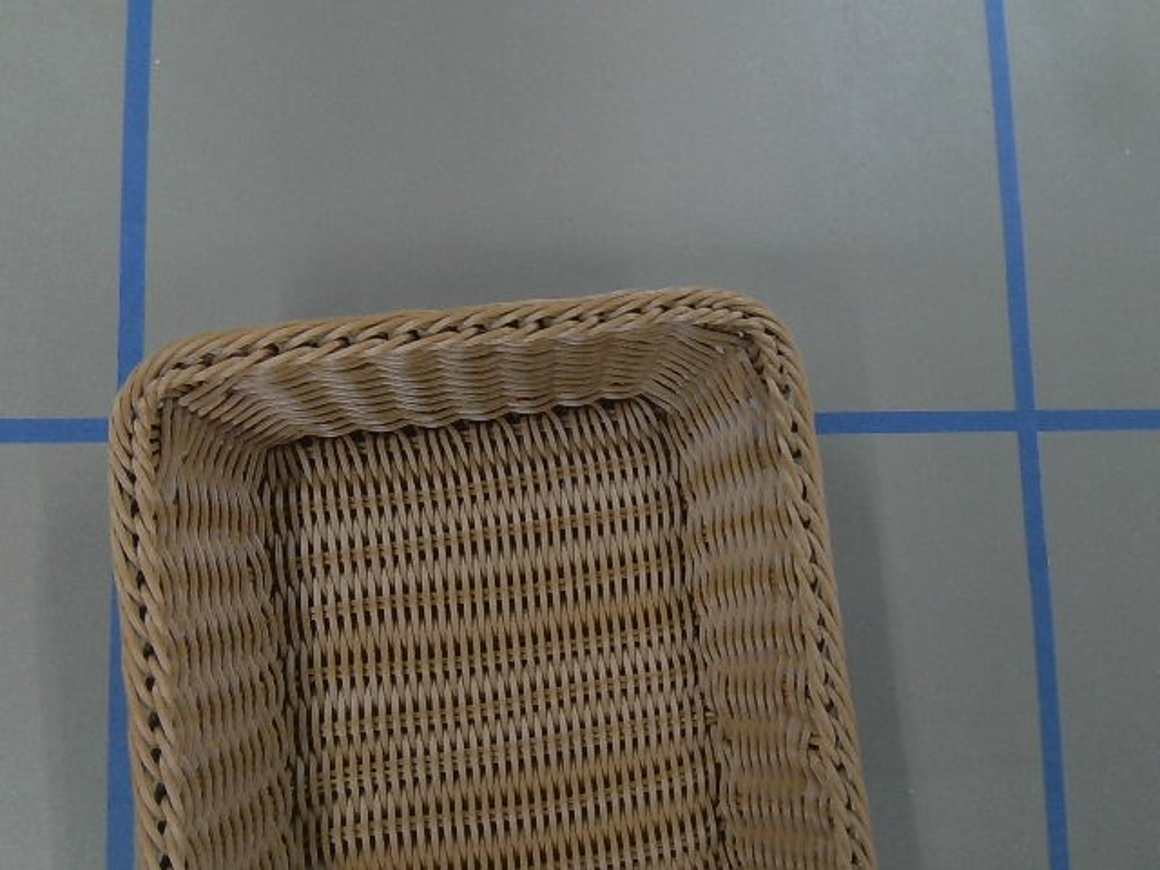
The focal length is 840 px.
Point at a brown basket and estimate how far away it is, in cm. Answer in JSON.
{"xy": [477, 580], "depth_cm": 34.8}
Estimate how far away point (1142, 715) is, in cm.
39.3
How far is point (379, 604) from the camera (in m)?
0.343
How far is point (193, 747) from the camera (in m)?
0.290
